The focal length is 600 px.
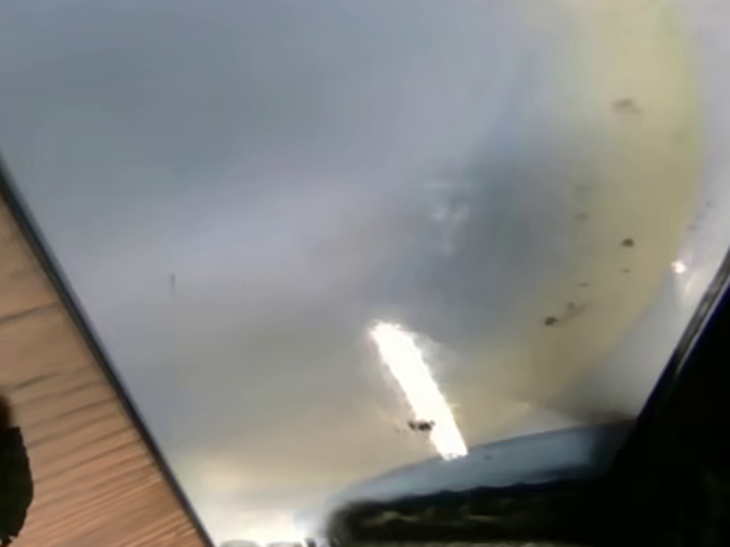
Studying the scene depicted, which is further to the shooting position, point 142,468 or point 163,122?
point 142,468

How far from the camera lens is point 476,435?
10.9 cm

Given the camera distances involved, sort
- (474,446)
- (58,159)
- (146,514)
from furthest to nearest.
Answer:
(146,514)
(474,446)
(58,159)

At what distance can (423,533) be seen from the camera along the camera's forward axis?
0.381 feet

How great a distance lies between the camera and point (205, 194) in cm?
7.6

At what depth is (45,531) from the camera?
0.381 feet

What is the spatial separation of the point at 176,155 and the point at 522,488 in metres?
0.089

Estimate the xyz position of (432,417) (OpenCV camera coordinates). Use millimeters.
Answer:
(11, 24, 105)

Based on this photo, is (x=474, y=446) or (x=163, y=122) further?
(x=474, y=446)

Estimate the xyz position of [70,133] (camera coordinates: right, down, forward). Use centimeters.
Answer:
(-3.5, -1.7, 6.7)

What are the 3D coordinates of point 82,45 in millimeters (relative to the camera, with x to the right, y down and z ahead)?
(-31, -25, 61)

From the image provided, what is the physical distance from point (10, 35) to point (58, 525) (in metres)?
0.101

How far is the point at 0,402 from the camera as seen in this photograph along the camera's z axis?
8.9cm

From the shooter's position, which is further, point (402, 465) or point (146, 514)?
point (146, 514)

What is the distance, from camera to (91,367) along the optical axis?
0.316ft

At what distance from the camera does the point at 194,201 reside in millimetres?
76

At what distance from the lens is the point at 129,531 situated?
0.137 metres

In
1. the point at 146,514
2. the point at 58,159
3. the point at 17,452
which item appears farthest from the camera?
the point at 146,514

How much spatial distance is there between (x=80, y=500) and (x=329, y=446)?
0.054m

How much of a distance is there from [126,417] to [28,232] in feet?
0.161

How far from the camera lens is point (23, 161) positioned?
6.7 cm
